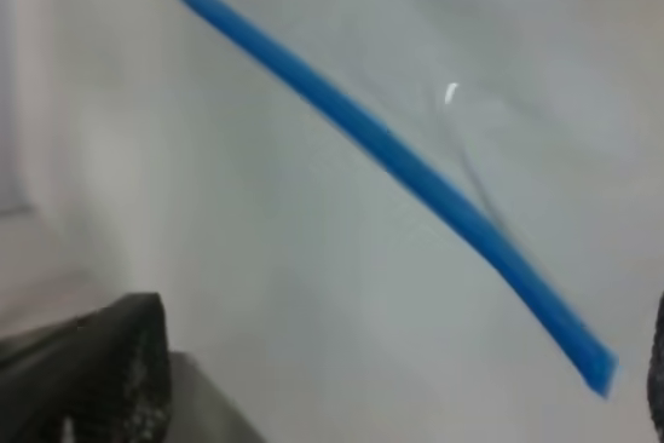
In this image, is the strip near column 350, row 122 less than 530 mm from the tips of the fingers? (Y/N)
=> Y
